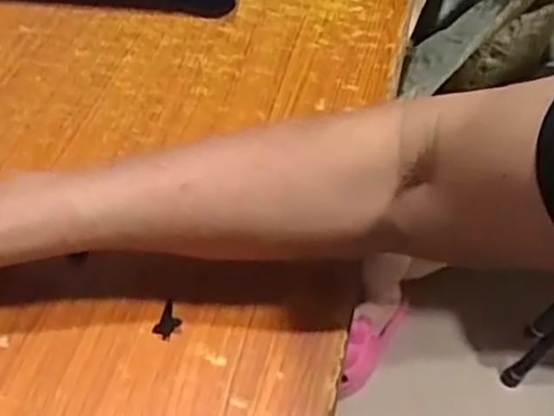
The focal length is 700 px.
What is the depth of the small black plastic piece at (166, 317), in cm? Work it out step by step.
Edge pixels: (172, 300), (155, 334)
Real span ≈ 2.3 cm
Span in pixels = √((172 − 155)² + (334 − 300)²) = 38 px
Distance = focal length × real span ÷ span in pixels = 700 × 2.3 ÷ 38 = 42.4 cm
